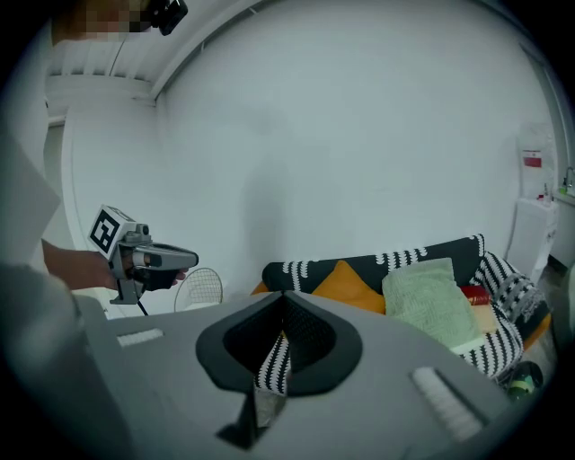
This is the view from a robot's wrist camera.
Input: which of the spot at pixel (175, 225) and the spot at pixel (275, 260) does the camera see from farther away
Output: the spot at pixel (175, 225)
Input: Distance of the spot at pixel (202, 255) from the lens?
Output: 1.40 meters
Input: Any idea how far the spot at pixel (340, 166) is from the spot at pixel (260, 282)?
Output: 1.10 meters
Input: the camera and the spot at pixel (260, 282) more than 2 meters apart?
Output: no
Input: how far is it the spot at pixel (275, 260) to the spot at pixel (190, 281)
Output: 0.99 meters
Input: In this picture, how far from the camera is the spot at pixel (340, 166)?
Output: 0.67 meters
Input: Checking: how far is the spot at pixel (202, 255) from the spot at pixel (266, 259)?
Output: 0.87 meters
